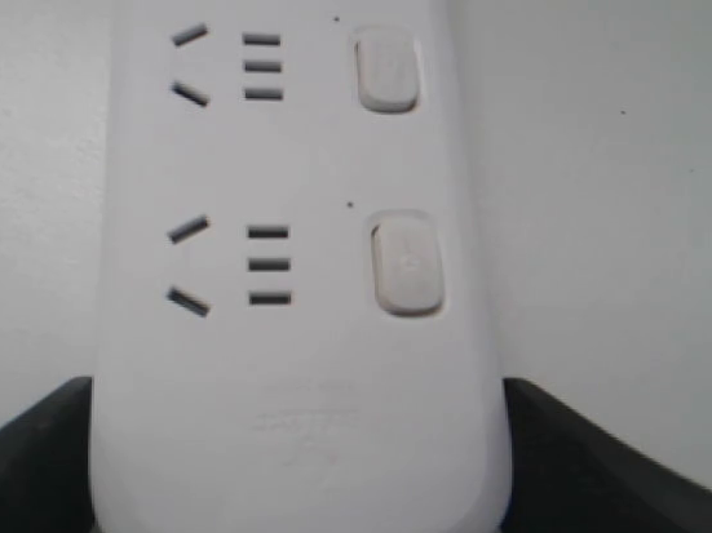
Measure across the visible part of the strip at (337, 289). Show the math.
Actual size ≈ 6.8 cm
Edges: (102, 289), (485, 289)
Size in the image = 485 - 102 = 383 px
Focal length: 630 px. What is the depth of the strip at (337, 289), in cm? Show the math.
Distance = focal length · actual size / size in the image = 630 · 6.8 / 383 = 11.2 cm
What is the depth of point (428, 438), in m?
0.103
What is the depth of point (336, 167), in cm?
11.8
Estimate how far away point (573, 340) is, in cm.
14.6
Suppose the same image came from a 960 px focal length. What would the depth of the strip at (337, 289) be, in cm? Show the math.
Distance = focal length · actual size / size in the image = 960 · 6.8 / 383 = 17.0 cm
